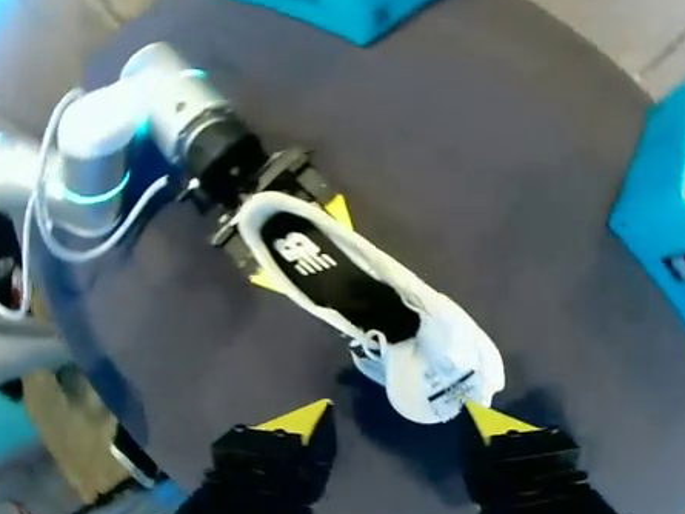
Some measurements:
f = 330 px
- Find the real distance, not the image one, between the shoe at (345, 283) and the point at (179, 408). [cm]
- approx. 27.7cm
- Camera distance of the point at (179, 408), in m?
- approx. 0.347m
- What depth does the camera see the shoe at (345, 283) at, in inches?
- approx. 12.0in
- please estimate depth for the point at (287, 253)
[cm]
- approx. 31.7cm
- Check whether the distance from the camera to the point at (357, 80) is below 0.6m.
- yes
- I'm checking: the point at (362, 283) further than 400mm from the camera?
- no
